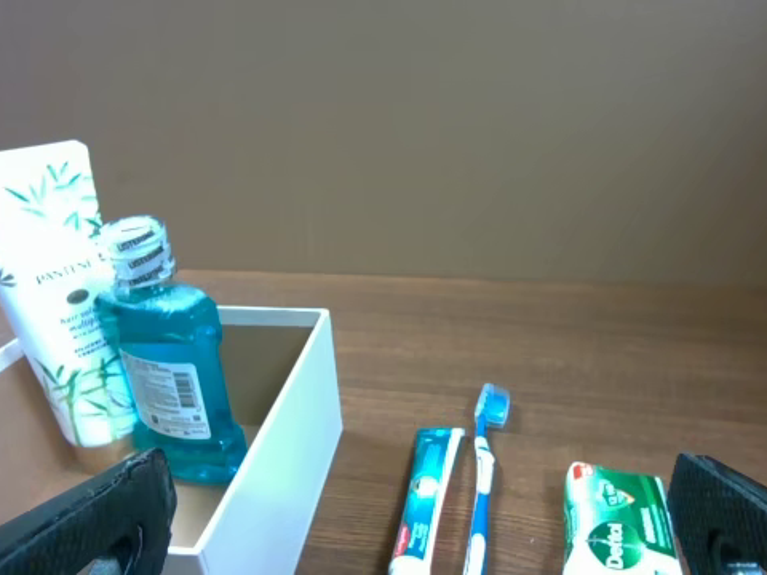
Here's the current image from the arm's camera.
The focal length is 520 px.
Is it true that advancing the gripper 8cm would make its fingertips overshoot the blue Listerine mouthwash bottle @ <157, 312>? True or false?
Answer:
false
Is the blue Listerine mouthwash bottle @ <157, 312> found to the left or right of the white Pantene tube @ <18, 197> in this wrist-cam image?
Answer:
right
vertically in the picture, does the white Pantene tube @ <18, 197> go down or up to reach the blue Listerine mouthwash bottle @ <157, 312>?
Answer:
down
